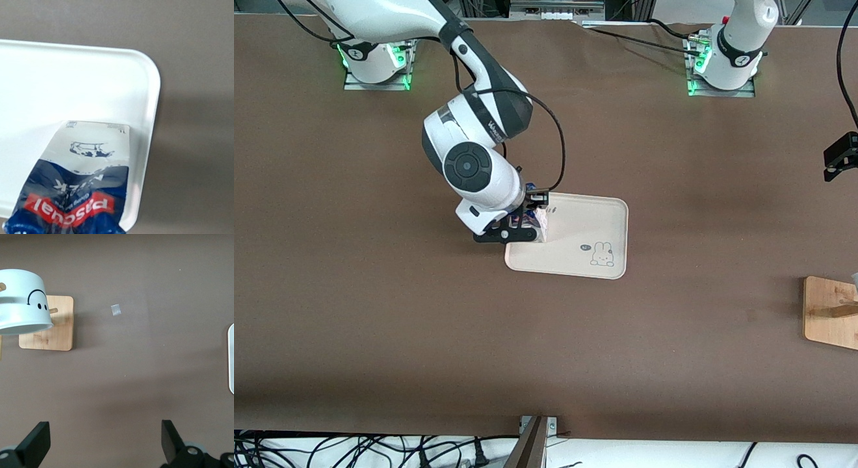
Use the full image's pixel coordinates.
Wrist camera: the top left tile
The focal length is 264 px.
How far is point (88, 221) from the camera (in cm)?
12.3
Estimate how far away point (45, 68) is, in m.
0.282
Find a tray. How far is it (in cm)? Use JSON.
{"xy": [3, 126], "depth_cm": 31.5}
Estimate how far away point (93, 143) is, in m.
0.226
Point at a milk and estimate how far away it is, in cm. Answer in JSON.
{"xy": [71, 205], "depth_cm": 13.8}
